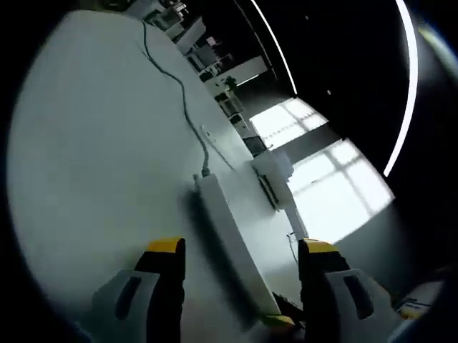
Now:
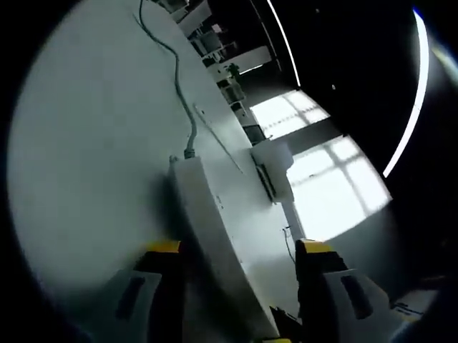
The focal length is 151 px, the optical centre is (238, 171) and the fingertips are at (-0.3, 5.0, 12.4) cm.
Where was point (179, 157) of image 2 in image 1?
[199, 176]
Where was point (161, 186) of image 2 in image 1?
[189, 200]
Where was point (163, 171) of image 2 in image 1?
[190, 188]
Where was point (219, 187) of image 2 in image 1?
[228, 199]
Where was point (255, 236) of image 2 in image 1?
[261, 244]
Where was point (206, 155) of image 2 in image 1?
[214, 171]
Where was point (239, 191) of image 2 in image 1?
[244, 201]
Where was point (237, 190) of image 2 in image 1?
[242, 201]
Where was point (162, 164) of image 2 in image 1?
[184, 182]
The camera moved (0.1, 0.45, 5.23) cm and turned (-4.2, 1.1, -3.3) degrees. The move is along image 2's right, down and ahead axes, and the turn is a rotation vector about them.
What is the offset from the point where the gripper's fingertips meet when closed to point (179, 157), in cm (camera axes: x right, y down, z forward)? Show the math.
In image 1: (199, 176)
Lens distortion: too large to triangulate
Depth ≈ 17.9 cm
Right of the camera ≈ -7.5 cm
Down from the camera ≈ -1.7 cm
From the fingertips = (right, down, depth) - fingertips = (-7.5, -1.7, 17.9) - (-0.3, 5.0, 12.4) = (-7.2, -6.7, 5.5) cm
Between the fingers? no
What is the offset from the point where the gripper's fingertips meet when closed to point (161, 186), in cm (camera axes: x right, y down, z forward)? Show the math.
In image 1: (189, 200)
Lens distortion: too large to triangulate
Depth ≈ 13.0 cm
Right of the camera ≈ -7.4 cm
Down from the camera ≈ 1.4 cm
From the fingertips = (right, down, depth) - fingertips = (-7.4, 1.4, 13.0) - (-0.3, 5.0, 12.4) = (-7.1, -3.6, 0.6) cm
Between the fingers? no
